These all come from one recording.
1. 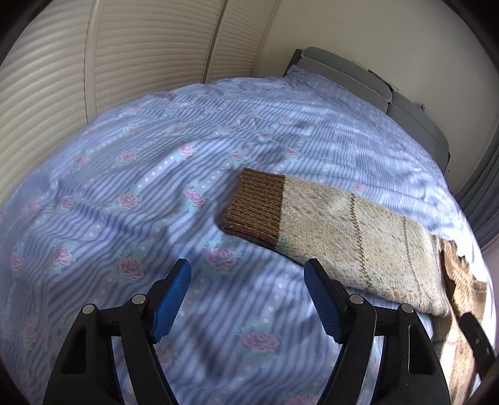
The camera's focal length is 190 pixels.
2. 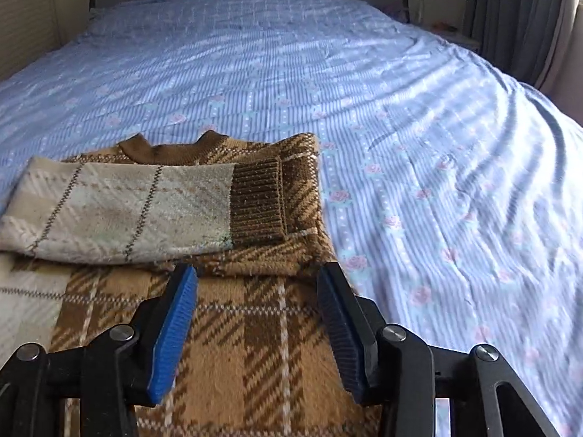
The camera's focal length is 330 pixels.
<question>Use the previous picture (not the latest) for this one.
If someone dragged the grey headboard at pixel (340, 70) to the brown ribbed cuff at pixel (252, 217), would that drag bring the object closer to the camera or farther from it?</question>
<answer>Closer</answer>
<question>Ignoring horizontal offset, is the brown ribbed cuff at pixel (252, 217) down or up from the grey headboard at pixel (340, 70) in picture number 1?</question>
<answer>Down</answer>
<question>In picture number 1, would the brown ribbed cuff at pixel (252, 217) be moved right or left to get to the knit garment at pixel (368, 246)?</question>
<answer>Right</answer>
